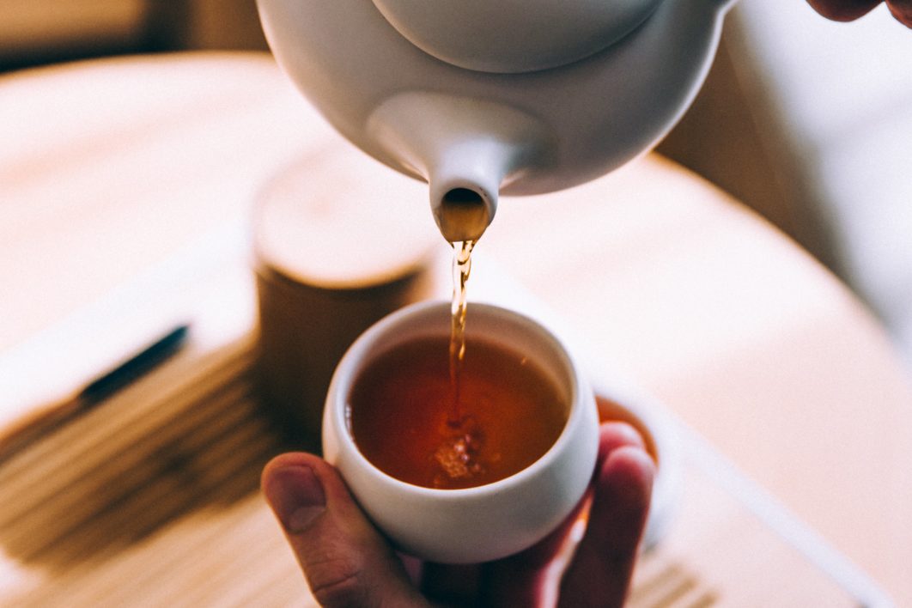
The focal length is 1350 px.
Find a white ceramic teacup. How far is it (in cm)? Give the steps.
Position in the image: (479, 505)
Edge pixels: (344, 355), (561, 519)
Span in the image = √((561 - 344)² + (519 - 355)²) = 272 px
Actual span ≈ 6.7 cm
Depth = focal length × actual span / span in the image = 1350 × 6.7 / 272 = 33.3 cm
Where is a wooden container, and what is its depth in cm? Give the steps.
Position in the image: (333, 272)
Edge pixels: (281, 423), (371, 161)
Span in the image = √((371 - 281)² + (423 - 161)²) = 277 px
Actual span ≈ 9.0 cm
Depth = focal length × actual span / span in the image = 1350 × 9.0 / 277 = 43.9 cm
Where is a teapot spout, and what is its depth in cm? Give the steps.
Position in the image: (459, 153)
Edge pixels: (371, 115), (517, 177)
Span in the image = √((517 - 371)² + (177 - 115)²) = 159 px
Actual span ≈ 3.5 cm
Depth = focal length × actual span / span in the image = 1350 × 3.5 / 159 = 29.7 cm
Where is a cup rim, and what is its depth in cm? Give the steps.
Position in the image: (427, 307)
Edge pixels: (330, 391), (592, 402)
Span in the image = √((592 - 330)² + (402 - 391)²) = 262 px
Actual span ≈ 6.8 cm
Depth = focal length × actual span / span in the image = 1350 × 6.8 / 262 = 35.0 cm
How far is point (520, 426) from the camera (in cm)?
37.7
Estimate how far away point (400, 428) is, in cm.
37.6
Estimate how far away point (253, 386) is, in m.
0.448
